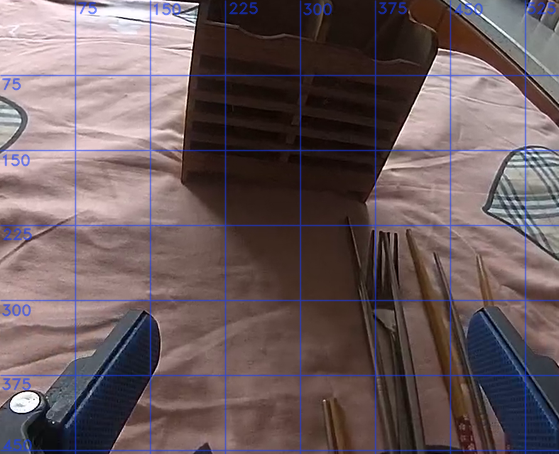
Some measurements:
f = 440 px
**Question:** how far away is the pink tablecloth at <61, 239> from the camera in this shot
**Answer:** Roughly 0.235 m.

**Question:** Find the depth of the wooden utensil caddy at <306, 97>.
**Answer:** Roughly 0.260 m.

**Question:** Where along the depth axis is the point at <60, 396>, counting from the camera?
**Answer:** Roughly 0.077 m.

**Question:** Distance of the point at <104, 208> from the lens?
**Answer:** Roughly 0.261 m.

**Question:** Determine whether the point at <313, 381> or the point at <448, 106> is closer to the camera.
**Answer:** The point at <313, 381>.

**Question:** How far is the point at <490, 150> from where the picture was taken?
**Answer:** Roughly 0.434 m.

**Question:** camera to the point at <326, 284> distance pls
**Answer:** Roughly 0.264 m.

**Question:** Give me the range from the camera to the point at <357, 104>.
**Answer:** Roughly 0.267 m.

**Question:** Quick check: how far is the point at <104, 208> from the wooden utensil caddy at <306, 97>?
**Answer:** Roughly 0.144 m.

